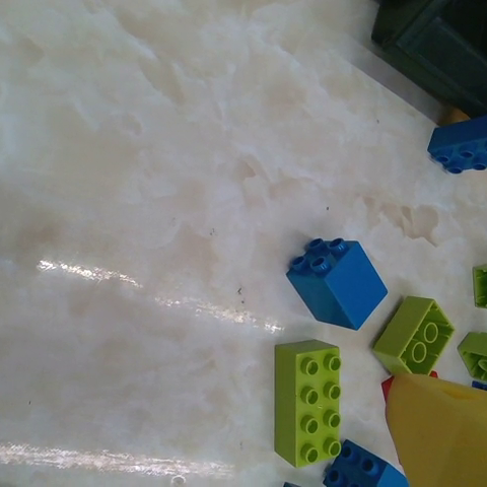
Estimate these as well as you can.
**Question:** Estimate the real-world distance between the blue brick seen at 336,279 and the lime brick seen at 306,365. Give it in inches.
**Answer:** 1.9

**Question:** What's your best estimate of how long the lime brick seen at 306,365 is (inches)?
**Answer:** 2.6

**Question:** What is the depth value of the blue brick seen at 336,279 (inches)?
**Answer:** 8.3

**Question:** Please work out how wide the blue brick seen at 336,279 is. Give it in inches.
**Answer:** 1.7

**Question:** How wide is the lime brick seen at 306,365 from the gripper's point of view (inches)?
**Answer:** 1.4

**Question:** Quick one: depth of the lime brick seen at 306,365 (inches)?
**Answer:** 8.4

